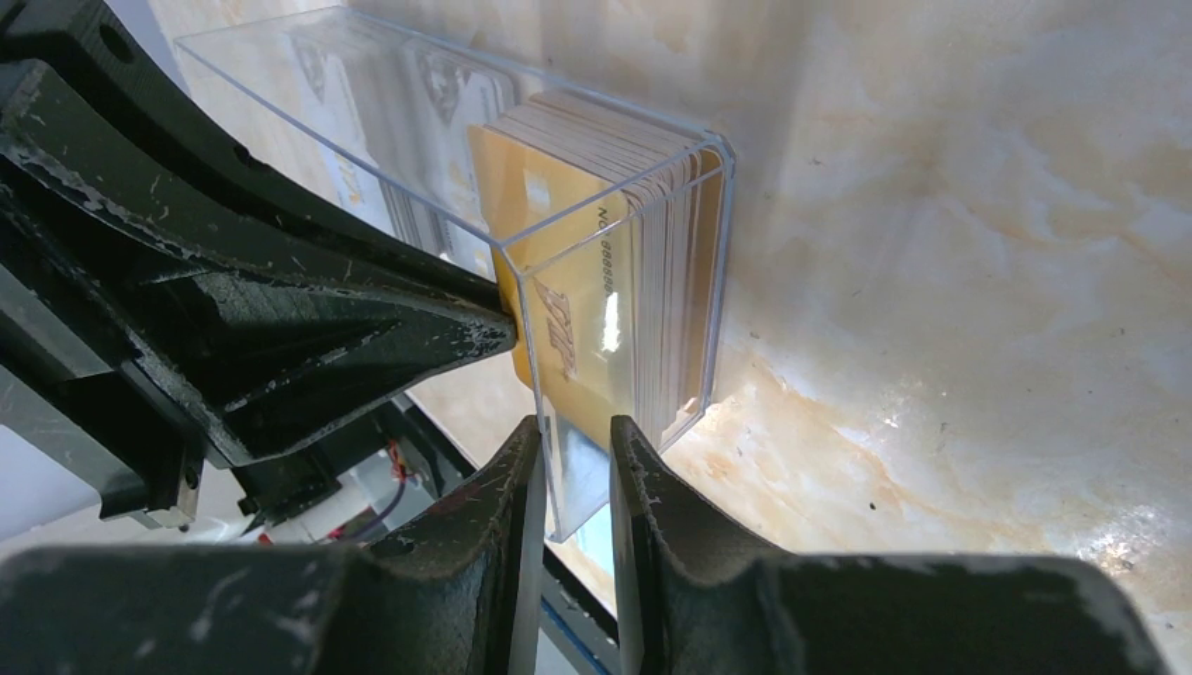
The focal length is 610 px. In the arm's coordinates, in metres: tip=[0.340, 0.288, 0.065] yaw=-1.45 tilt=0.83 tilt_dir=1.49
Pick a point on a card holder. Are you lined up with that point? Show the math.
Card holder: pixel (544, 183)
Spot straight below the gripper: (640, 384)
Offset right in the image ≈ -0.025 m
Offset up in the image ≈ 0.051 m
Image right, in the arm's axes = (cos(yaw), sin(yaw)) = (cos(-1.45), sin(-1.45)) = (0.121, -0.993)
Image up, in the arm's axes = (-sin(yaw), cos(yaw)) = (0.993, 0.121)
Move = offset right · image right + offset up · image up = -0.025 · (0.121, -0.993) + 0.051 · (0.993, 0.121) = (0.048, 0.031) m
New position = tip + move = (0.340, 0.288) + (0.048, 0.031) = (0.388, 0.319) m
Distance to move = √(0.048² + 0.031²) = 0.057 m
Lined up (within 0.02 m)? 0.057 ≥ 0.02, so no
